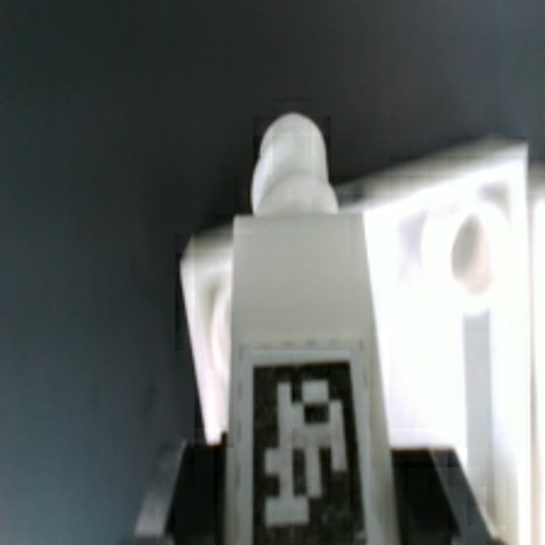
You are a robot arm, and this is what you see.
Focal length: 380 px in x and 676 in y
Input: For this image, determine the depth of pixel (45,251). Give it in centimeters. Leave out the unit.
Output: 20.8
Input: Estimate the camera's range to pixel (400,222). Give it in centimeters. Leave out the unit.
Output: 21.3
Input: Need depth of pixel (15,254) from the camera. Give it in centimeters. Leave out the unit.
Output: 20.7
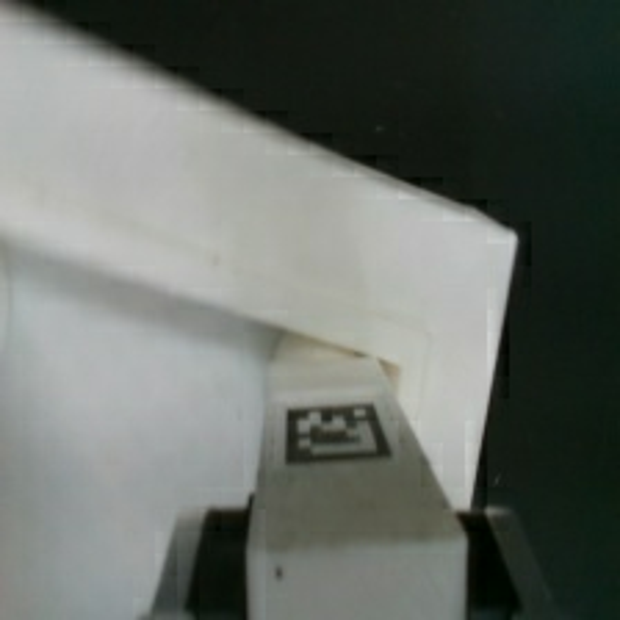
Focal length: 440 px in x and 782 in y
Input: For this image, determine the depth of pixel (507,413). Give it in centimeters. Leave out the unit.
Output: 16.6
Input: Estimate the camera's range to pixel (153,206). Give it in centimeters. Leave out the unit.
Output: 11.3
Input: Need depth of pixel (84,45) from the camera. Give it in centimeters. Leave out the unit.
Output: 10.6
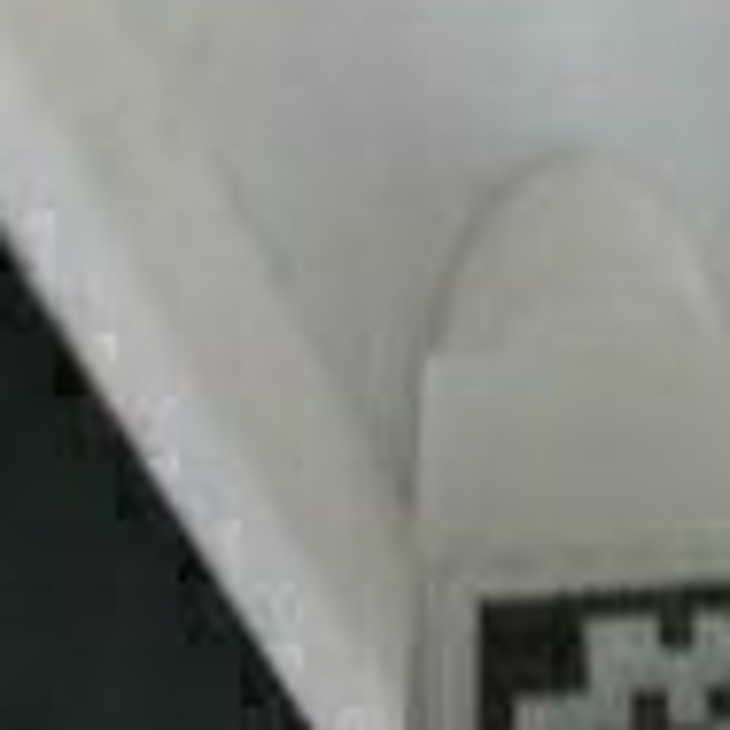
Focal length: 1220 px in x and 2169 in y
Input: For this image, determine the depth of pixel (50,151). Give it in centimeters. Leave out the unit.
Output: 11.0
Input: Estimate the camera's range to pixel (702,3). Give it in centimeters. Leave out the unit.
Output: 12.5
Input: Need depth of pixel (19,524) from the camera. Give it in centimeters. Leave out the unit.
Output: 14.8
